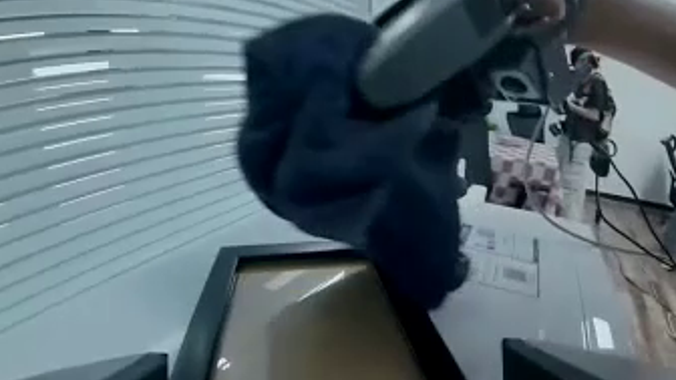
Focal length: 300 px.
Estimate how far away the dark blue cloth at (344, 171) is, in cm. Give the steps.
Real size ≈ 7.8 cm
Edges: (288, 220), (424, 103)
Apparent size = sqrt((424 - 288)^2 + (220 - 103)^2) = 179 px
Distance = focal length * real size / apparent size = 300 * 7.8 / 179 = 13.1 cm
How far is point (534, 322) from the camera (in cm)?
14.4
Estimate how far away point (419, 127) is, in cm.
12.5
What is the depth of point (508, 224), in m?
0.27
